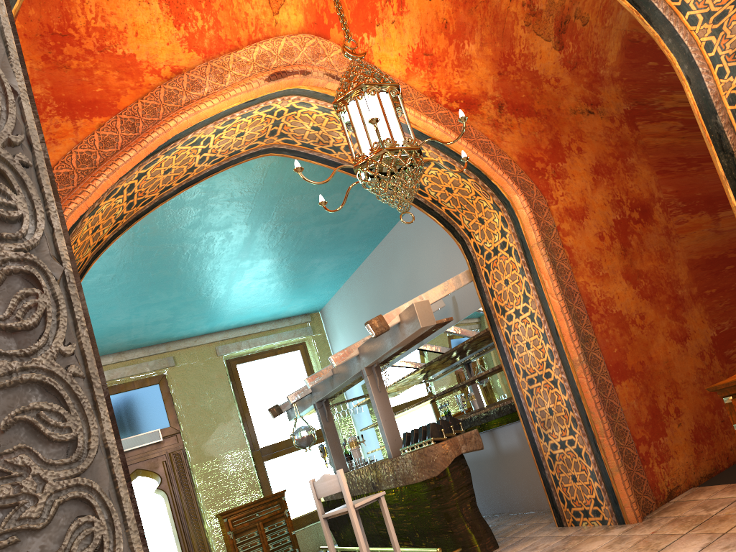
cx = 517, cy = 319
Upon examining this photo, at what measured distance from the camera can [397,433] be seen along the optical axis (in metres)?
7.17

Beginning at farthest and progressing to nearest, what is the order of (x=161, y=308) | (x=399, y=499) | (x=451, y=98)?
(x=161, y=308), (x=399, y=499), (x=451, y=98)

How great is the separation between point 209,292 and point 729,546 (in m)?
8.14

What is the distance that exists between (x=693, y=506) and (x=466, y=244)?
3.46 meters

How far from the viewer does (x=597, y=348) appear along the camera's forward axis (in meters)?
5.79

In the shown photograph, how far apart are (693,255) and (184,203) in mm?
5507

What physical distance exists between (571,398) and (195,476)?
797cm

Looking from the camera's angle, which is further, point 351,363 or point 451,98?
point 351,363

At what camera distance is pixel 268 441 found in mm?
11447

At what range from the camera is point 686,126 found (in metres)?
7.63

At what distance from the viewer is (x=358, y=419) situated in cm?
1199

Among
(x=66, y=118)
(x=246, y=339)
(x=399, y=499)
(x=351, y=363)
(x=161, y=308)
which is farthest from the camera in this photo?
(x=246, y=339)

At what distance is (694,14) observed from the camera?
3882mm

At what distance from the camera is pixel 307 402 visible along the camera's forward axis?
364 inches

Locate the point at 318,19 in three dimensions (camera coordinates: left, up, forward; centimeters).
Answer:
(163, 242, 493)

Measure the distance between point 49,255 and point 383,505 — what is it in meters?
5.88

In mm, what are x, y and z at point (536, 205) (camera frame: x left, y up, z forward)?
(-183, 1097, 5896)

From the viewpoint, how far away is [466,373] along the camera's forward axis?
8.22m

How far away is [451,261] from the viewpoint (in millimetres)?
8083

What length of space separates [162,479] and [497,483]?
624 cm

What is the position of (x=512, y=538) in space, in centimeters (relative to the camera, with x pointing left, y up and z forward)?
(-1, -234, 653)

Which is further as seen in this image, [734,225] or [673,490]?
[734,225]

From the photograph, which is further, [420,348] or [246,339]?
[246,339]
